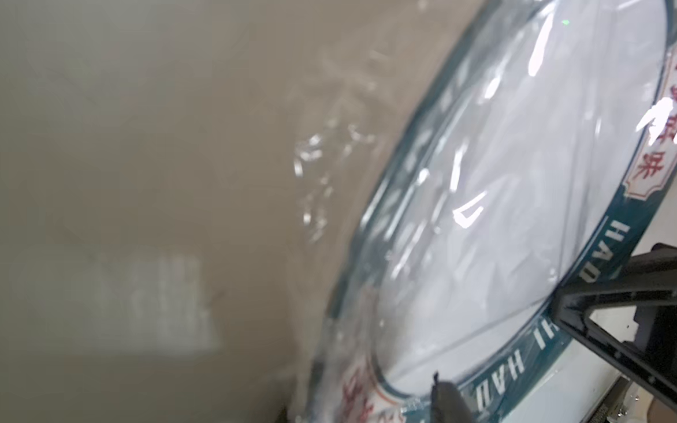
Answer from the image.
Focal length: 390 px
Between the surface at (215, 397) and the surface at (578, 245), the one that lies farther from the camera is the surface at (578, 245).
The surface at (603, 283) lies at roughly 17.3 cm from the camera.
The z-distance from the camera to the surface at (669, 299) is 16.0 cm.
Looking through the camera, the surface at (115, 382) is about 7.1 cm away.
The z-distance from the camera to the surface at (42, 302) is 6.0 cm.
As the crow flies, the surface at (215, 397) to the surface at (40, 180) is 5.2 cm.
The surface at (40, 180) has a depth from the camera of 5.3 cm.
